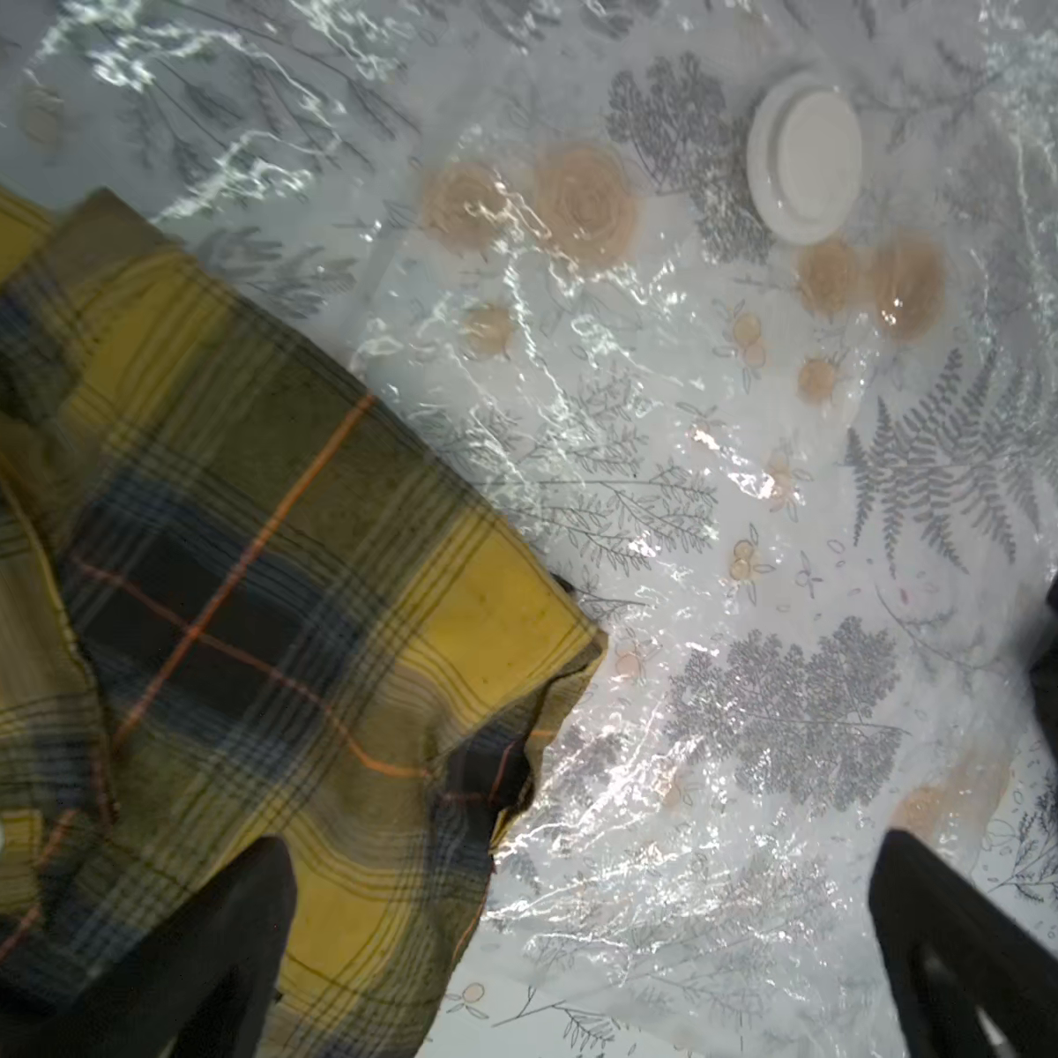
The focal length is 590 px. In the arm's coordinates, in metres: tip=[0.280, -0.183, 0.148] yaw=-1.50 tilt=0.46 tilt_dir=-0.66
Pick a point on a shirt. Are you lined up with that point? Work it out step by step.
Shirt: at (102, 560)
Spot straight below the gripper: (481, 672)
Offset right in the picture ≈ -0.095 m
Offset up in the picture ≈ 0.035 m
Picture right, in the arm's axes = (cos(yaw), sin(yaw)) = (cos(-1.50), sin(-1.50)) = (0.071, -0.997)
Picture up, in the arm's axes = (-sin(yaw), cos(yaw)) = (0.997, 0.071)
Move = offset right × picture right + offset up × picture up = -0.095 × (0.071, -0.997) + 0.035 × (0.997, 0.071) = (0.028, 0.097) m
Target = tip + move = (0.280, -0.183) + (0.028, 0.097) = (0.308, -0.086) m
Length of the move = √(0.028² + 0.097²) = 0.101 m
Lined up (within 0.02 m)? 0.101 ≥ 0.02, so no
